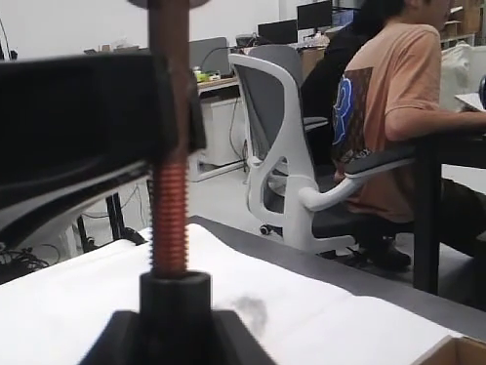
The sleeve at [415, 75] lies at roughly 1.2m from the camera.
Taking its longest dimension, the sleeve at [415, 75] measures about 0.2m.
